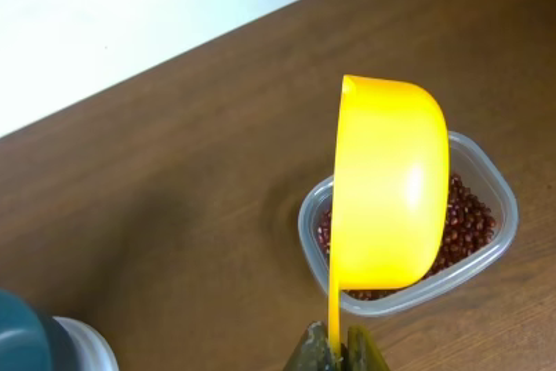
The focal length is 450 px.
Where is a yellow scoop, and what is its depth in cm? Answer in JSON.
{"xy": [391, 160], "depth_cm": 9.9}
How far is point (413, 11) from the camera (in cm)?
53.5
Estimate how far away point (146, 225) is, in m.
0.461
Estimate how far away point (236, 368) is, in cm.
38.4
